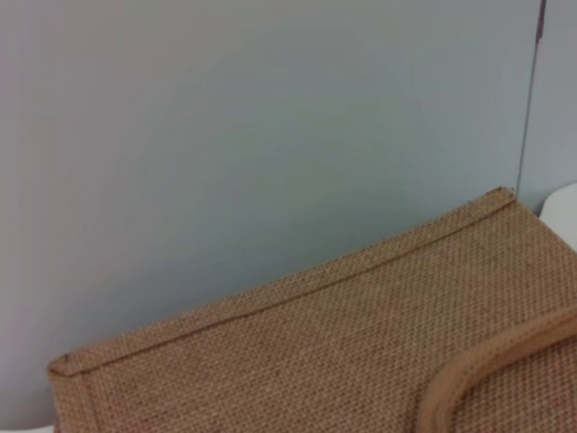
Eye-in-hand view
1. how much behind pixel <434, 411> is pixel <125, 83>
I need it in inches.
2.0 in
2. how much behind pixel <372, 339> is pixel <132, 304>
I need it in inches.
2.6 in
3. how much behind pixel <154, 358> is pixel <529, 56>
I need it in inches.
4.4 in
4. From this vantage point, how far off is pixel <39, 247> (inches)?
10.5 in
